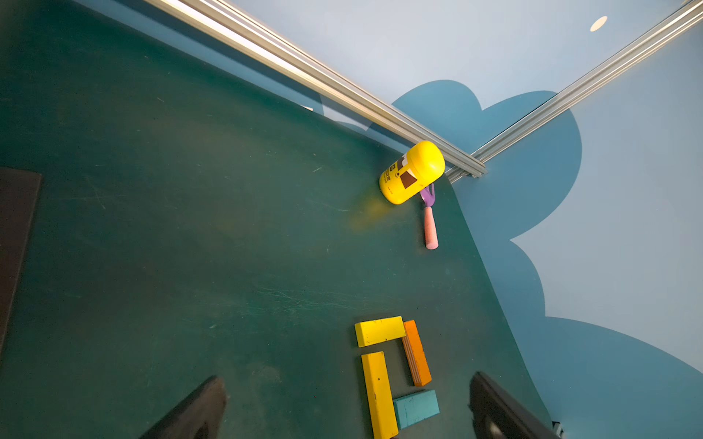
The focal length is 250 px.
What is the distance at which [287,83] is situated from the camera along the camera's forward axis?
39.6cm

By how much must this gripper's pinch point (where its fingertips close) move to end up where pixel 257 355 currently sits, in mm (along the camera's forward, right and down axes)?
(146, -88, 61)

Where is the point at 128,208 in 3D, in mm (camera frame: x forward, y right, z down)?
(219, -196, -21)

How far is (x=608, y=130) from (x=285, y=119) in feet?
2.294

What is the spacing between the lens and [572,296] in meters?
0.583

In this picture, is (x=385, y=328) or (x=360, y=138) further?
(x=360, y=138)

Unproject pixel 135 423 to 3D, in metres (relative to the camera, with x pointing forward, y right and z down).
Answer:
(0.175, -0.152, 0.127)

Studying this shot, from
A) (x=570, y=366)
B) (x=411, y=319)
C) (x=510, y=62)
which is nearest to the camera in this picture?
(x=411, y=319)

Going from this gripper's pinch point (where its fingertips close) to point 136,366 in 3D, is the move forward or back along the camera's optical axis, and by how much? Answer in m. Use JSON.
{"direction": "forward", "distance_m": 0.091}

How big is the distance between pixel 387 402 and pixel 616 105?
74.5 centimetres

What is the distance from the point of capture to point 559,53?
482 millimetres

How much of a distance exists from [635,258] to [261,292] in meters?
0.745

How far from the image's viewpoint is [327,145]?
43.4 centimetres

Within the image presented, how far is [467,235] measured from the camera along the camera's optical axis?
677 mm

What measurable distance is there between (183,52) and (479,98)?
1.795 feet

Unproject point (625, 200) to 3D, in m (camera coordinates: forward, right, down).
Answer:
(0.529, 0.598, -0.069)

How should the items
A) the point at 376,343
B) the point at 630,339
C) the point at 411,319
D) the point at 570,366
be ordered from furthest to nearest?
the point at 570,366, the point at 630,339, the point at 411,319, the point at 376,343

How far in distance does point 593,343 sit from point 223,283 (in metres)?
0.775

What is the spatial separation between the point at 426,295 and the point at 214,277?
35.8cm

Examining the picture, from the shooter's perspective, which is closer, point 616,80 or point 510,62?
point 510,62

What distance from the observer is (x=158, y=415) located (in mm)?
184

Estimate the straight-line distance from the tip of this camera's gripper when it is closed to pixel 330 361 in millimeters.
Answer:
214

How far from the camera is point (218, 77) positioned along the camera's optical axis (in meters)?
0.338

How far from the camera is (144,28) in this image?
291mm

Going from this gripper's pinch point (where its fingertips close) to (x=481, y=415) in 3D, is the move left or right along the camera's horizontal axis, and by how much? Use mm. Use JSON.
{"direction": "right", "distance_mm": 41}

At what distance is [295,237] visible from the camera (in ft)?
1.050

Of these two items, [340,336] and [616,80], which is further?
[616,80]
